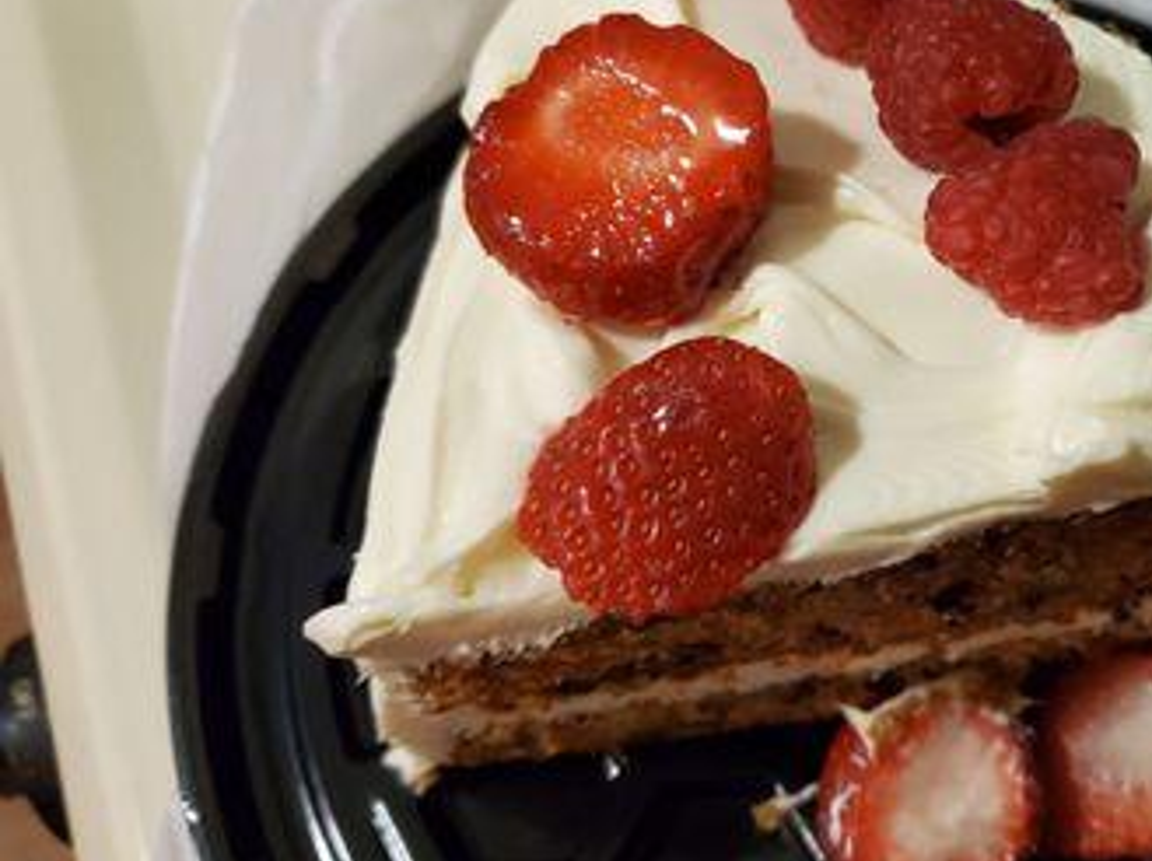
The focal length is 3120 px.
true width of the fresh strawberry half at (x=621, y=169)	3 cm
